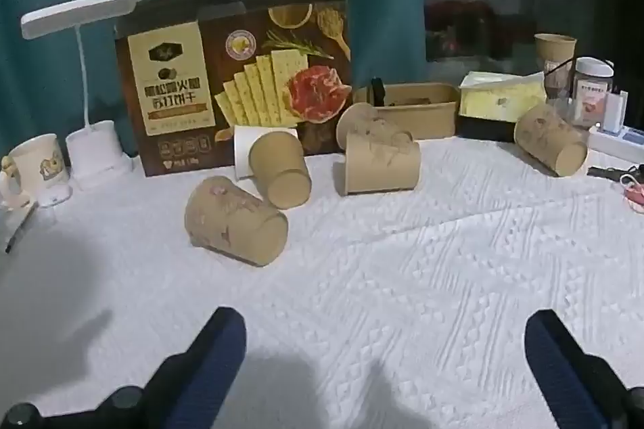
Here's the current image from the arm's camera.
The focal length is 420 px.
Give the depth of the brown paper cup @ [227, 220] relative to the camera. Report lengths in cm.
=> 35.7 centimetres
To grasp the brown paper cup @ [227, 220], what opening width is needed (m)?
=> 0.061 metres
